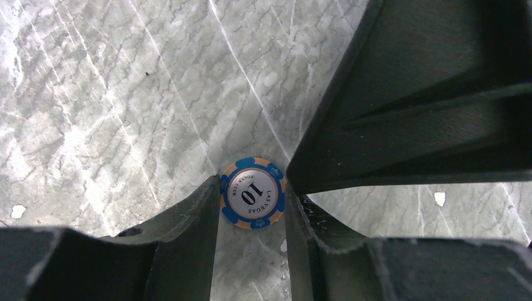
**The gripper tips — how far from the chip?**
0.3 cm

